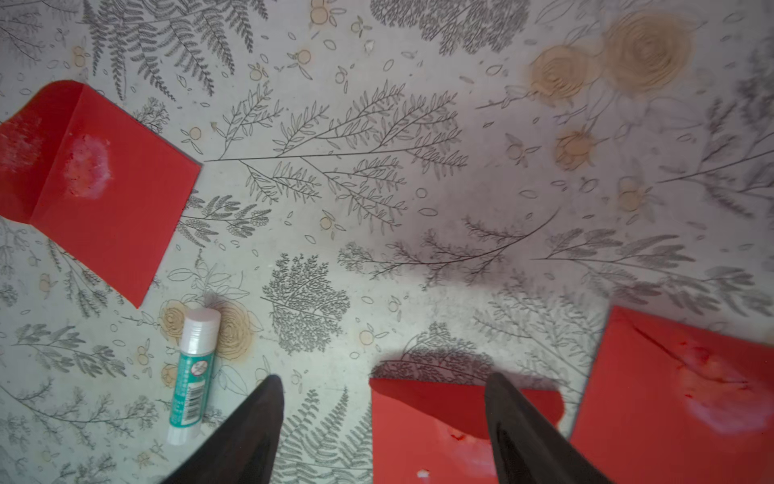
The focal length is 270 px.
The distance from the fingertips to the red envelope at (423, 439) is 3 inches.
The gap from the gripper tips to the glue stick at (193, 374) is around 6 inches.
